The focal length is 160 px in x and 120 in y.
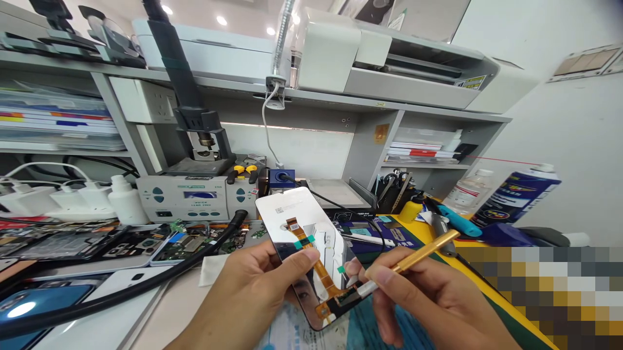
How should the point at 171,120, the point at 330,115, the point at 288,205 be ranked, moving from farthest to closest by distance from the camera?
1. the point at 330,115
2. the point at 171,120
3. the point at 288,205

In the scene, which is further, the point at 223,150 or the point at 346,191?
the point at 346,191

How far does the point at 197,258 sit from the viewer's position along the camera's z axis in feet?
0.713

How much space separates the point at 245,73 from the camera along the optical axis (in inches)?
10.48

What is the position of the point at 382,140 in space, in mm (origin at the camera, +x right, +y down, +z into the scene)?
(184, -116, 391)

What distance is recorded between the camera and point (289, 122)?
46.9 centimetres

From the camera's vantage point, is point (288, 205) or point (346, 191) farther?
point (346, 191)

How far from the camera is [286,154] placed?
1.802ft

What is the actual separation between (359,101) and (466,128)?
415 mm

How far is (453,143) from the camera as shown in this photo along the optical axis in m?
0.488

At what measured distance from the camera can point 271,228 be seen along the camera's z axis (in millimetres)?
173

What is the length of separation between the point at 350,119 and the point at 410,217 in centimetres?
40.9

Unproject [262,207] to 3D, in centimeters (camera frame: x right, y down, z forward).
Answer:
(-5.7, 5.2, 18.9)

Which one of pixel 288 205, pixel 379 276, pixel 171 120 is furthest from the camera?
pixel 171 120

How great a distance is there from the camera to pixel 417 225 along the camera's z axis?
0.389m

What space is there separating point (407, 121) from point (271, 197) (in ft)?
1.715

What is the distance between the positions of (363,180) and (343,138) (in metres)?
0.206

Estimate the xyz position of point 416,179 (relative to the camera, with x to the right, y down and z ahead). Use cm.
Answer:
(43.0, 2.4, 62.3)

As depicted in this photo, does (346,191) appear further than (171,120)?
Yes

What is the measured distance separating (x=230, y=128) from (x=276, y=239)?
0.460 metres

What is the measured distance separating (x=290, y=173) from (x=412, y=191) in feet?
1.050

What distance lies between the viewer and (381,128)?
388 mm

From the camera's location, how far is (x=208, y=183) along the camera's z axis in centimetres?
27.5
